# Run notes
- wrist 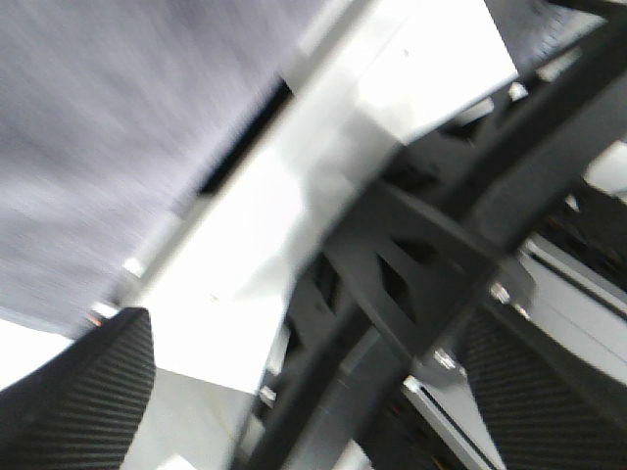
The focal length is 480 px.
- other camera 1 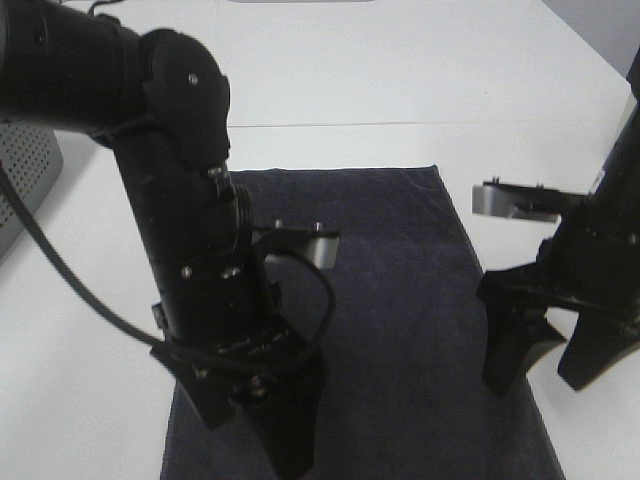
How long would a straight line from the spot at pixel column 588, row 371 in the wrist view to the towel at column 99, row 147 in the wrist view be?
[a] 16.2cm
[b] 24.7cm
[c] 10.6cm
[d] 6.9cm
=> a
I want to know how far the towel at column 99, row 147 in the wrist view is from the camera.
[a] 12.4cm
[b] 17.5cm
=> b
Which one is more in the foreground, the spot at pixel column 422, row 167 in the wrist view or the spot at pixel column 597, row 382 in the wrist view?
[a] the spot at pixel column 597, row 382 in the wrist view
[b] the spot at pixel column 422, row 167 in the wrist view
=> a
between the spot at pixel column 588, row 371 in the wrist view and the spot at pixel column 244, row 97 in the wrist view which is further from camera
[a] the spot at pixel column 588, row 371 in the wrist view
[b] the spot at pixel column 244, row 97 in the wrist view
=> b
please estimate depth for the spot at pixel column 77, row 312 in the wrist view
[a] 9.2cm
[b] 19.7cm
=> b
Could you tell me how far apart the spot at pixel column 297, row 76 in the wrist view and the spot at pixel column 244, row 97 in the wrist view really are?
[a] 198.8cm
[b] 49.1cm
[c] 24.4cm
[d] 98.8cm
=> c
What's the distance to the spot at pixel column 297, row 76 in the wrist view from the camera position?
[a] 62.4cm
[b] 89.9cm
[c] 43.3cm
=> c
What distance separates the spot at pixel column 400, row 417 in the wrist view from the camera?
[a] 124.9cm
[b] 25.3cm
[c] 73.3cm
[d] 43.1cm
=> d
